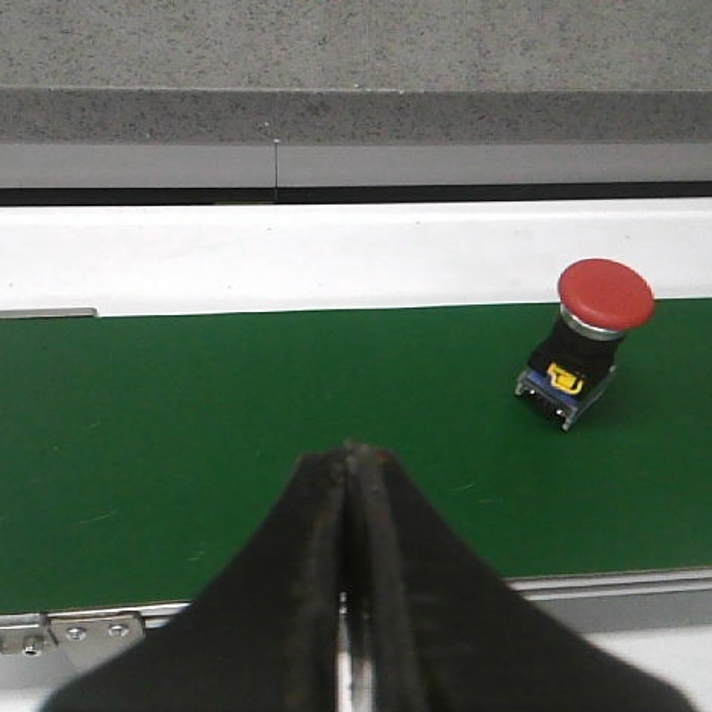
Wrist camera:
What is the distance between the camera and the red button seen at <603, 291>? 302 millimeters
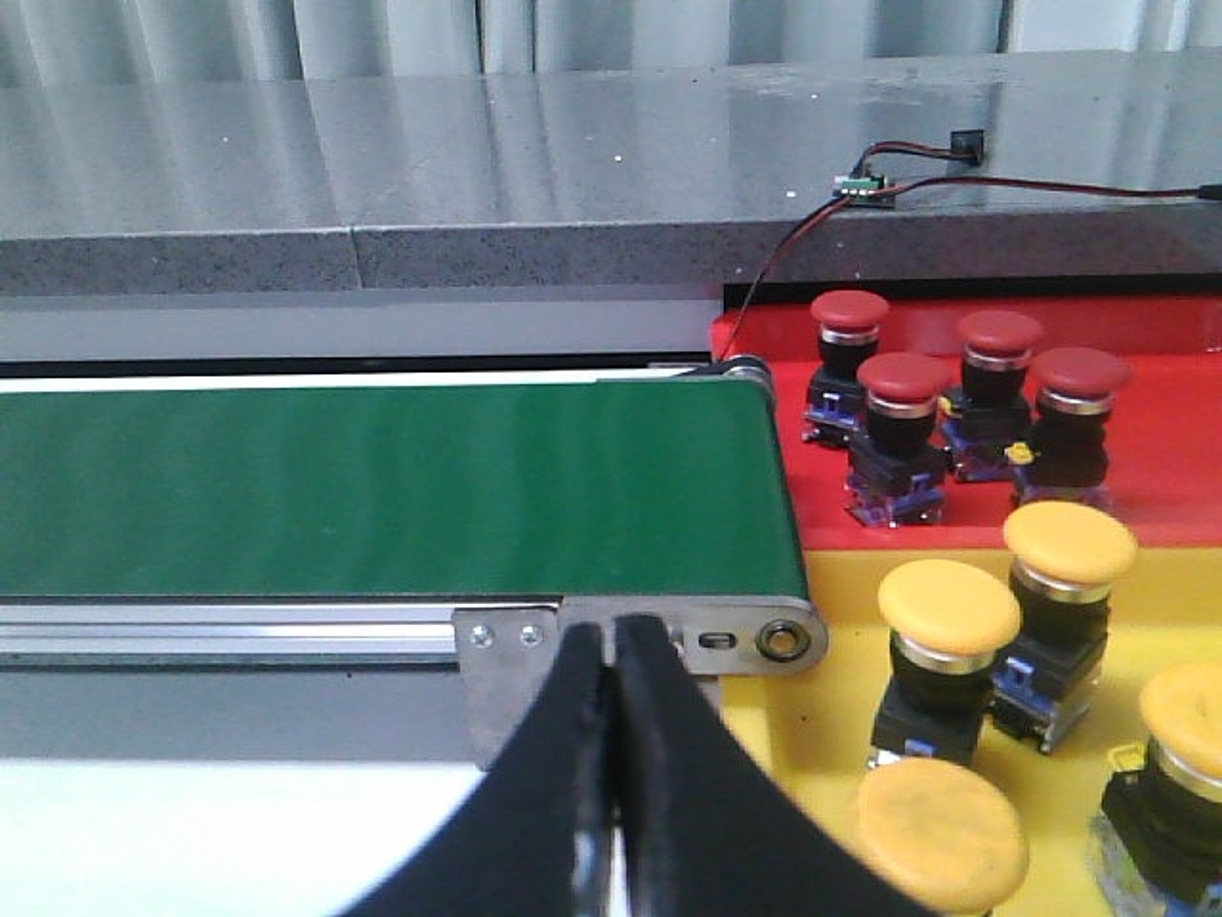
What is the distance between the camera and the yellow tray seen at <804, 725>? 330 millimeters
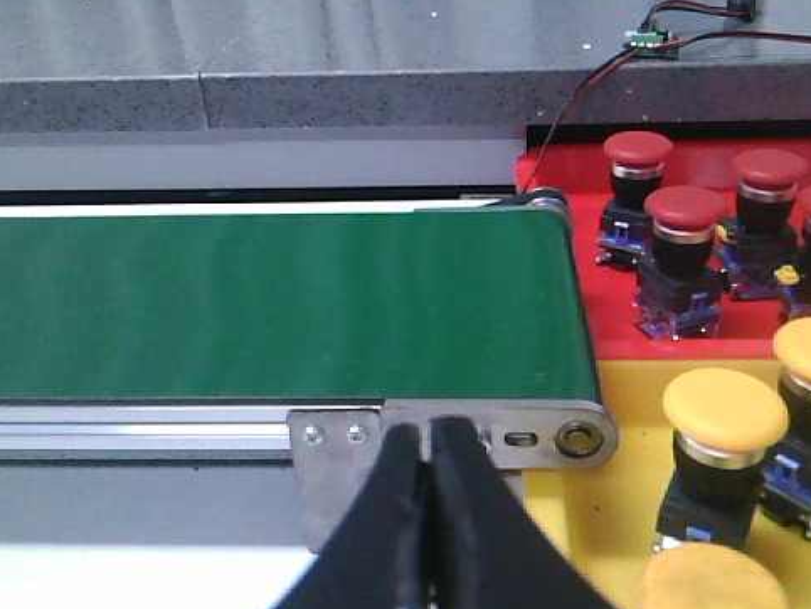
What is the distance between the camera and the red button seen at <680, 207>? 392 millimeters
